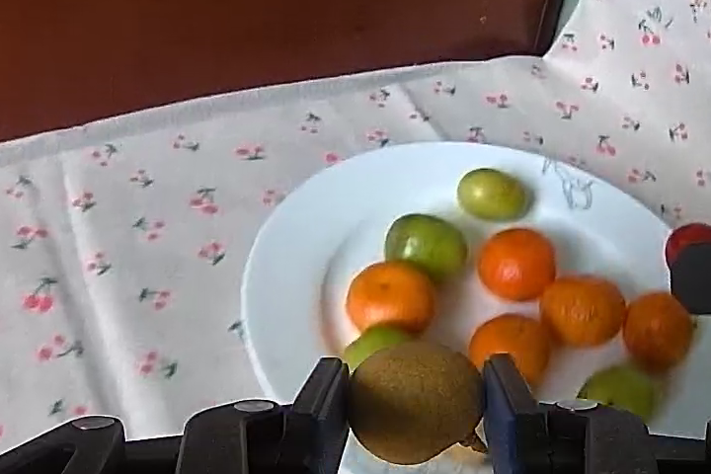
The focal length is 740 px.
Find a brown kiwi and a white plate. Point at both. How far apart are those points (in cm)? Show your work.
Brown kiwi: at (417, 404), depth ≈ 13.6 cm
White plate: at (293, 295), depth ≈ 28.1 cm
Offset across the image ≈ 4.9 cm
Depth offset = 28.1 − 13.6 = 14.5 cm
Distance = √(offset across the image² + depth offset²) = √(4.9² + 14.5²) = 15.3 cm
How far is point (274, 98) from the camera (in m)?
0.39
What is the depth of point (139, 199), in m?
0.32
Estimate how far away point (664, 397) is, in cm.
27.2
